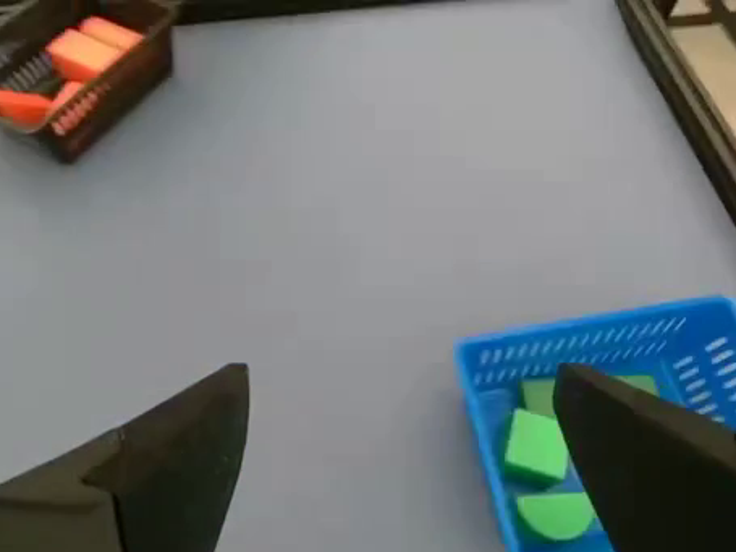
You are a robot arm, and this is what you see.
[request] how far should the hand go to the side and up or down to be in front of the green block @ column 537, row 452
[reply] Right 0.079 metres, down 0.105 metres
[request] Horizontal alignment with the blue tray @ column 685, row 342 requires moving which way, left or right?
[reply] Right
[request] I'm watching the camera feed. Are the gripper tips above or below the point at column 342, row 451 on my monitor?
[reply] Above
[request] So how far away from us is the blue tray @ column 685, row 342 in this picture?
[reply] 0.287 metres
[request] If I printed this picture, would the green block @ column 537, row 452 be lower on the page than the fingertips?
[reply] Yes
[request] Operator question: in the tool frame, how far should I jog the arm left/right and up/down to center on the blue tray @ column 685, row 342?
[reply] Right 0.174 metres, down 0.070 metres
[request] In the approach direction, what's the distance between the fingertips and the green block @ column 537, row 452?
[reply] 0.114 metres
